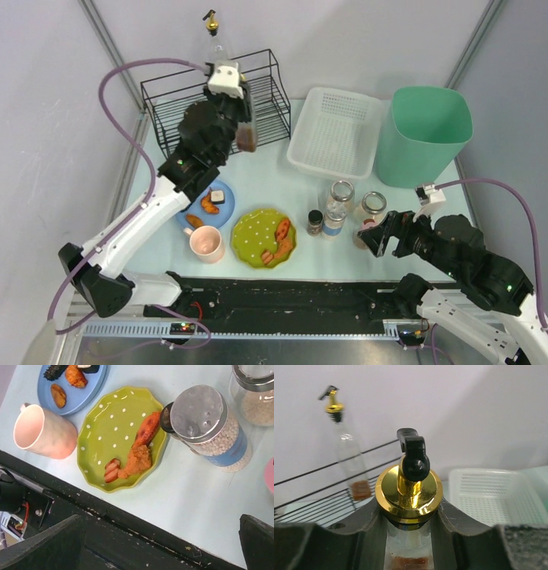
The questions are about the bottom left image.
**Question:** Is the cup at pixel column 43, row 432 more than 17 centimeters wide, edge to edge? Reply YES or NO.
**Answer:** NO

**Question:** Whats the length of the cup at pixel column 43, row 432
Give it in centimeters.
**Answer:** 11.9 centimeters.

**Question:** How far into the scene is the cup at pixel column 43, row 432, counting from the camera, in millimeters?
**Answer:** 476 millimeters, roughly.

